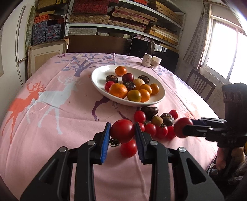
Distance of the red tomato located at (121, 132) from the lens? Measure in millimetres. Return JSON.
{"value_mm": 105}

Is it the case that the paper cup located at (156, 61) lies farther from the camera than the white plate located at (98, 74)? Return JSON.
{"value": true}

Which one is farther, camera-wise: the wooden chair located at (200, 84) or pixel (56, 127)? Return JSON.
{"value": "wooden chair located at (200, 84)"}

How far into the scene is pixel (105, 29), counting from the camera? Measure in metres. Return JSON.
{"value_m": 1.078}

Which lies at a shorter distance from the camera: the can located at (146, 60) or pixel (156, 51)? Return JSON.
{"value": "can located at (146, 60)"}

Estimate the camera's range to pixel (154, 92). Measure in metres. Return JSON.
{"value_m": 0.300}

